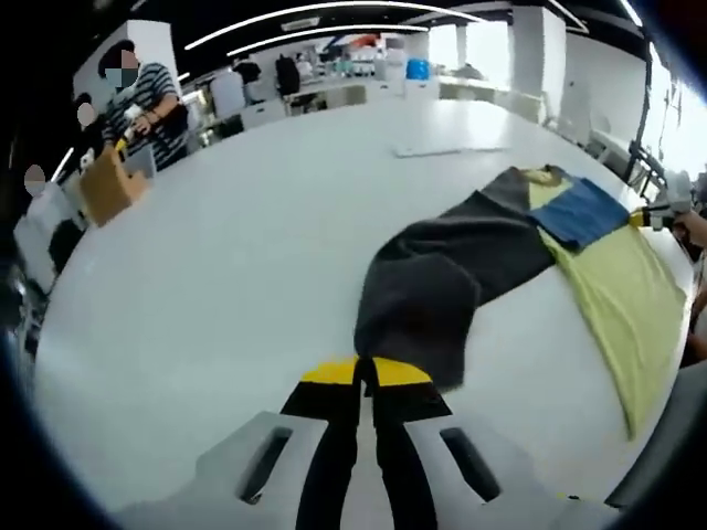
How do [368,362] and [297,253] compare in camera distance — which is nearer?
[368,362]

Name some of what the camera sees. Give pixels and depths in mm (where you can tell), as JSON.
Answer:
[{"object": "shirt", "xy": [618, 287]}, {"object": "flat white sheet", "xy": [447, 151], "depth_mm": 401}, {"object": "dark grey sleeve", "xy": [443, 276]}, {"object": "brown cardboard box", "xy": [108, 184]}]

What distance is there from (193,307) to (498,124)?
2.878 ft

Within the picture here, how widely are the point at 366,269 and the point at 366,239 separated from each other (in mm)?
43

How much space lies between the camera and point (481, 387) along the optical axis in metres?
0.14

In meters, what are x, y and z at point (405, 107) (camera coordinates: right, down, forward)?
(0.155, -0.562, 0.721)

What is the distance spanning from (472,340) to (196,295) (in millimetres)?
287

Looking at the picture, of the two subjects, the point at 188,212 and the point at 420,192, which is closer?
the point at 420,192

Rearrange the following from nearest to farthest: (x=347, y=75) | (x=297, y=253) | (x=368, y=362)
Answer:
(x=368, y=362)
(x=297, y=253)
(x=347, y=75)

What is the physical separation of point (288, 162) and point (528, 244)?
1.451ft

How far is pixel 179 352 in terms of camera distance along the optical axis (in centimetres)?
17.2

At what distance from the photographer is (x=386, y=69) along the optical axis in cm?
171.3

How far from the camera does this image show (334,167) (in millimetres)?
388

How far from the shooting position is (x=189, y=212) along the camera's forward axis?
36.6cm

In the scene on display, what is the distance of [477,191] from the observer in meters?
0.28

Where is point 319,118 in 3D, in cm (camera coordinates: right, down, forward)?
(-15.3, -49.5, 70.2)

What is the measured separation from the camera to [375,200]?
30.0 centimetres

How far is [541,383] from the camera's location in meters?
0.12
